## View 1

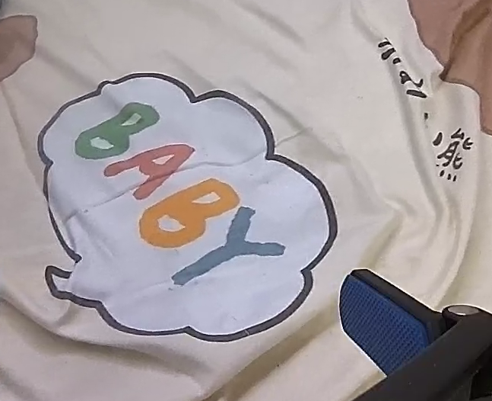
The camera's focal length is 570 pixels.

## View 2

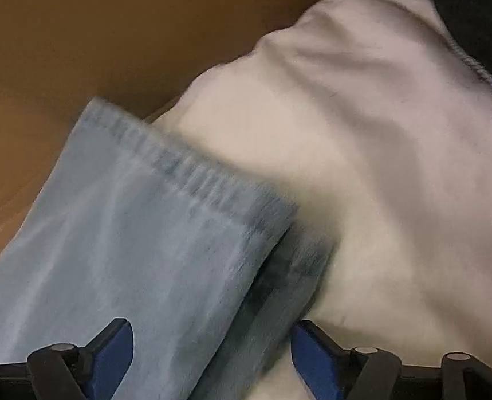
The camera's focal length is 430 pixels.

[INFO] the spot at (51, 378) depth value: 3 inches.
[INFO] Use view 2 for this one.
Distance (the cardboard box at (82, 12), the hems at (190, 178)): 5 inches.
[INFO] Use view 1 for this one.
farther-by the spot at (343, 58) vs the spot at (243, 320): 3 inches.
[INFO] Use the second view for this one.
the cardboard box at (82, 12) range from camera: 8 inches.
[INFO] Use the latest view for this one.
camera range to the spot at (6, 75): 9 inches.
